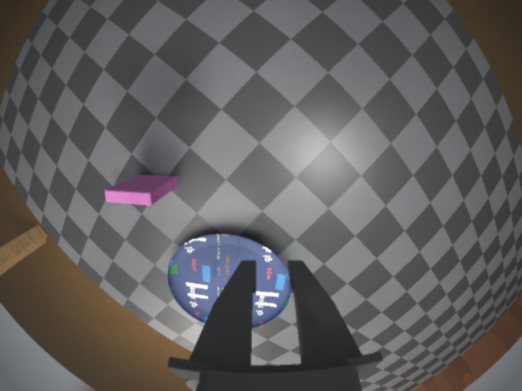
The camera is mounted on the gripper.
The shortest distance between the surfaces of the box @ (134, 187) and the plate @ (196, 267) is 59 mm.
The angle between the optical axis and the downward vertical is 17°.
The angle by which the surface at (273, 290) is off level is 2°.
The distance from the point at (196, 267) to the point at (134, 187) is 128 mm.
